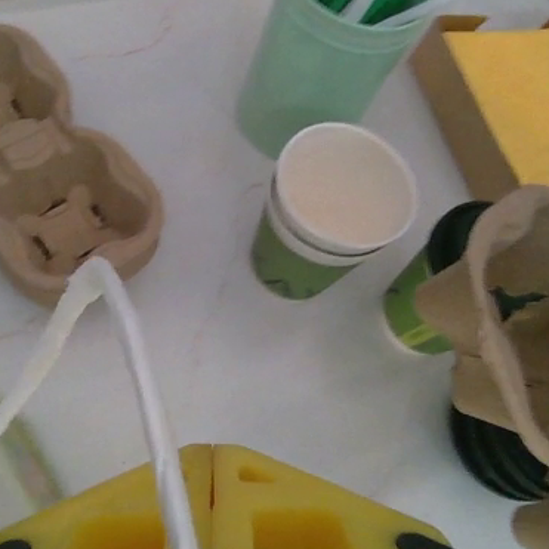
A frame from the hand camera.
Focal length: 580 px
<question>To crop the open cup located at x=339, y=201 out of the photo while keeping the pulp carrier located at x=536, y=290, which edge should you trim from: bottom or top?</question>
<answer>top</answer>
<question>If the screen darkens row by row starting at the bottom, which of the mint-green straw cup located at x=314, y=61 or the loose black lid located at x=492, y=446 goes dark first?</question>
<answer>the loose black lid</answer>
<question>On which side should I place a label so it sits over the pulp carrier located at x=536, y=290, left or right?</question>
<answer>right</answer>
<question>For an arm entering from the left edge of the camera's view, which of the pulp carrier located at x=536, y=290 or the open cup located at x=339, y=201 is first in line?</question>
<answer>the open cup</answer>
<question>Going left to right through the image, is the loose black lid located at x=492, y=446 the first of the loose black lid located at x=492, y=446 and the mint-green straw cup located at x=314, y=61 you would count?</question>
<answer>no</answer>
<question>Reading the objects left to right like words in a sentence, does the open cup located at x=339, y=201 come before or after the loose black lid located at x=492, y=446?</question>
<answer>before</answer>
